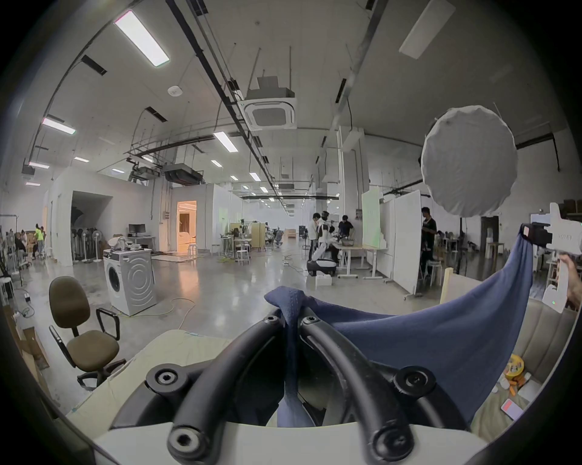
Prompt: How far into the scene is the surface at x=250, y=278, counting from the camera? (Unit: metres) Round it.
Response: About 3.84 metres from the camera.

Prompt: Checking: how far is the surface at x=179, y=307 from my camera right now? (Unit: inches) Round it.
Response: The surface at x=179, y=307 sits about 81 inches away.

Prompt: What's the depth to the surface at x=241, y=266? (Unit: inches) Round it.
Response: Its depth is about 194 inches.

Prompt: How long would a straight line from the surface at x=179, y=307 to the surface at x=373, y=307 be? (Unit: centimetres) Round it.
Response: 287 centimetres or so.

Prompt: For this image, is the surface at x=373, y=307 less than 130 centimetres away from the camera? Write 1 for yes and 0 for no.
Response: 0

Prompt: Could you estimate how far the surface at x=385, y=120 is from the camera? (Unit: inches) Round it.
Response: It's about 179 inches away.

